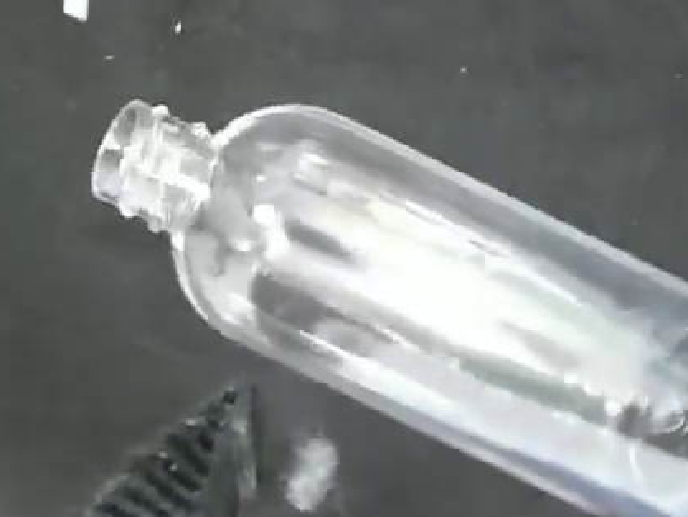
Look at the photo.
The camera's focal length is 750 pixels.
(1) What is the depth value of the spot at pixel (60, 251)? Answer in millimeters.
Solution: 154 millimeters
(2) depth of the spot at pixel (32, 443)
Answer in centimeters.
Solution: 17.2 centimeters
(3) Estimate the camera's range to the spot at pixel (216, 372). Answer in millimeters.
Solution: 165 millimeters
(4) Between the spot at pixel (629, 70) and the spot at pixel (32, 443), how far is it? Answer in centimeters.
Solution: 15.0 centimeters
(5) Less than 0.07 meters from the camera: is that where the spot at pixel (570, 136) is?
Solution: no
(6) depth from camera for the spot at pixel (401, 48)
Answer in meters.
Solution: 0.139 meters
